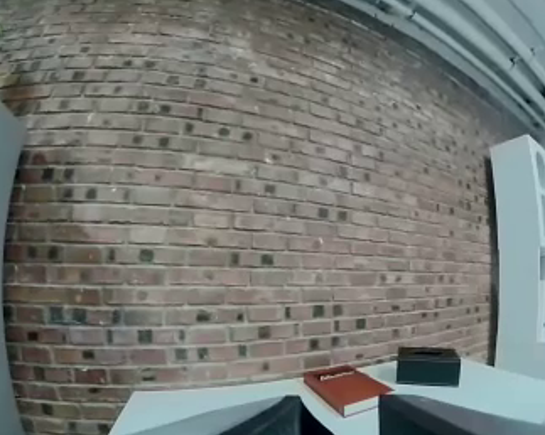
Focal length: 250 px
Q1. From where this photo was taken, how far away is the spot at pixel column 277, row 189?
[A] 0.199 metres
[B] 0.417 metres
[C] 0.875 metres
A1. C

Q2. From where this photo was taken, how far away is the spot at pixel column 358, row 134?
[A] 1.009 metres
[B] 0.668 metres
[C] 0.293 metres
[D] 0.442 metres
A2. A

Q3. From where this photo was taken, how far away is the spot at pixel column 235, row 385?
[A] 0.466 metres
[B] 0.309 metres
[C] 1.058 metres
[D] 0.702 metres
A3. D

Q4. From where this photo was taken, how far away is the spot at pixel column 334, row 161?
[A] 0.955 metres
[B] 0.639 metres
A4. A

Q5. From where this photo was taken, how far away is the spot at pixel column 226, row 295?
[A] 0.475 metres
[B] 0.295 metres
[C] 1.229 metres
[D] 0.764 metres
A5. D

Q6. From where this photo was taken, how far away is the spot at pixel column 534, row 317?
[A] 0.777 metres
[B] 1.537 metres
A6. A

